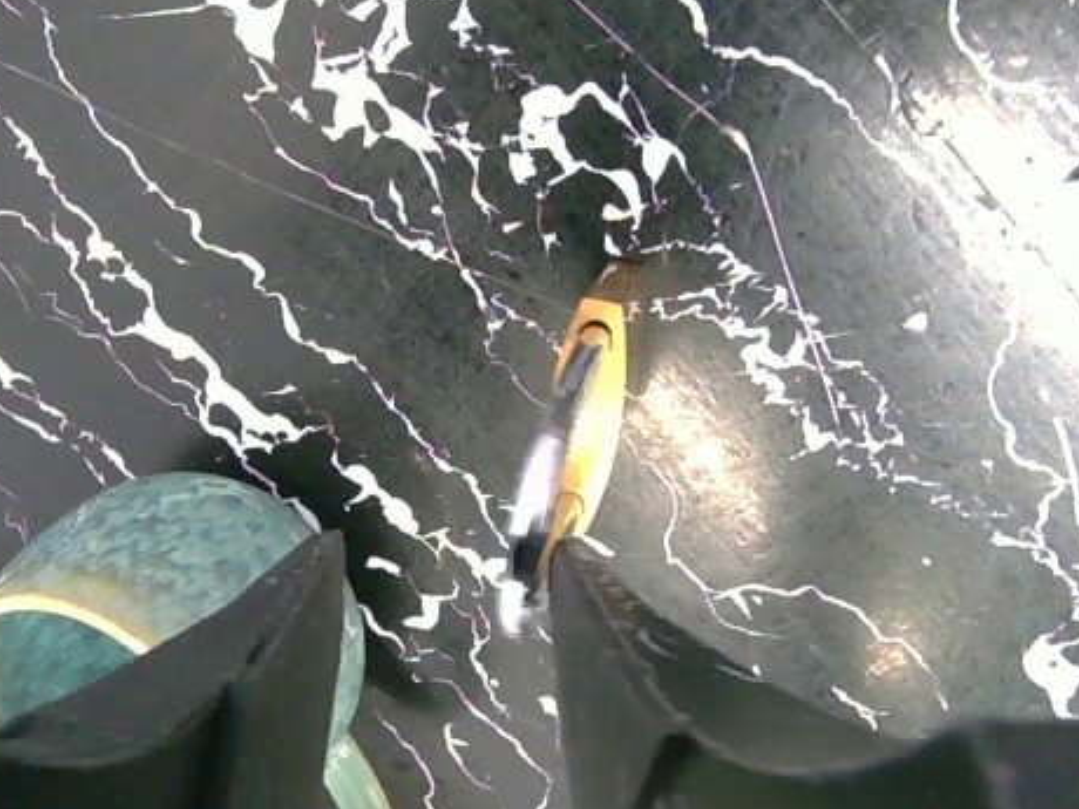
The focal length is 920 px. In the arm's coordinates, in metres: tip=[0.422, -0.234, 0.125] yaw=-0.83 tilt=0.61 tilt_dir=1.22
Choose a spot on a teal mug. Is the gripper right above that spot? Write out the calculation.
Teal mug: at (153, 554)
Spot straight below the gripper: (574, 374)
Error right in the image ≈ -0.094 m
Error up in the image ≈ -0.042 m
Image right, in the arm's axes = (cos(yaw), sin(yaw)) = (cos(-0.83), sin(-0.83)) = (0.675, -0.738)
Image up, in the arm's axes = (-sin(yaw), cos(yaw)) = (0.738, 0.675)
Move = error right × image right + error up × image up = -0.094 × (0.675, -0.738) + (-0.042) × (0.738, 0.675) = (-0.094, 0.041) m
Target = tip + move = (0.422, -0.234) + (-0.094, 0.041) = (0.328, -0.193) m
Distance to move = √((-0.094)² + 0.041²) = 0.103 m
Lined up (within 0.02 m)? 0.103 ≥ 0.02, so no
